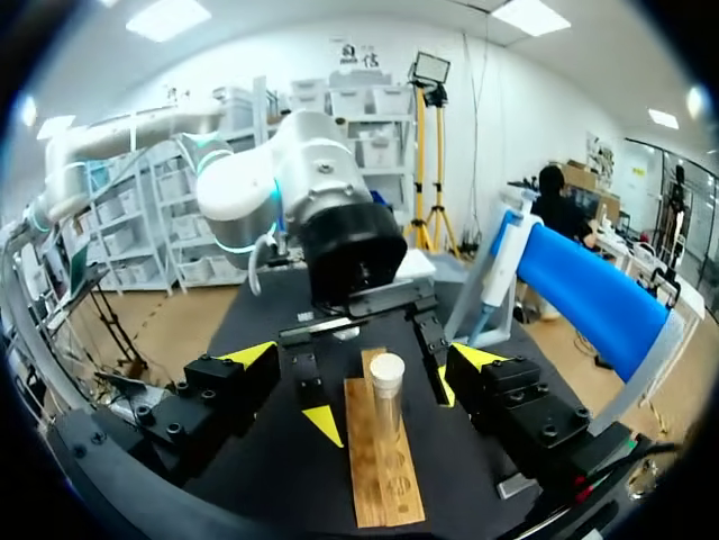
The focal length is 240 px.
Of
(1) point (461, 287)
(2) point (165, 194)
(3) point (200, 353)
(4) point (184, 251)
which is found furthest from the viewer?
(4) point (184, 251)

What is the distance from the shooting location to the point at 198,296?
6.349ft

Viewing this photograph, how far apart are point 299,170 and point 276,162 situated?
0.06 metres

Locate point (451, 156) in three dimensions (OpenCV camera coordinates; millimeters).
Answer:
(907, -1104, 2192)

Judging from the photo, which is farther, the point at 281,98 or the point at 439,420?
the point at 281,98

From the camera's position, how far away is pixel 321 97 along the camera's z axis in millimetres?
1477

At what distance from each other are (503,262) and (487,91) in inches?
109.15

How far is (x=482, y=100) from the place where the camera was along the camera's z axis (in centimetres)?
191.8

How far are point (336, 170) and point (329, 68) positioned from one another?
2.30 meters

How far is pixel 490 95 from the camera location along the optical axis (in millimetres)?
1881

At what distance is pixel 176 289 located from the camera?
2.04m

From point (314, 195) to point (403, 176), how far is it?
217.7 centimetres

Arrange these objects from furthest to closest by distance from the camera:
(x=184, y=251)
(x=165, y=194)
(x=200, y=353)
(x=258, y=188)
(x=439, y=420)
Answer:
(x=184, y=251)
(x=165, y=194)
(x=200, y=353)
(x=439, y=420)
(x=258, y=188)

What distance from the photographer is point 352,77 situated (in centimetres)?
173.3

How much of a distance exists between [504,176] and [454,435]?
287.9 cm

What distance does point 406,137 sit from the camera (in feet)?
6.36

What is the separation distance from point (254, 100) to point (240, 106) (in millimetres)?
202

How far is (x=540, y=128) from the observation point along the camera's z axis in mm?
2047

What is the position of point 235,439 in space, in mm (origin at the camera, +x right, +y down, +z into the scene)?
(-195, 267, 243)

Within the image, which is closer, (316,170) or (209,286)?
(316,170)

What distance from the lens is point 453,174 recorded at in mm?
2278

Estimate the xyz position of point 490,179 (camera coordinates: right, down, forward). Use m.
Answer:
(1.449, -0.956, 2.334)

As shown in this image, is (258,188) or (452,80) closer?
(258,188)
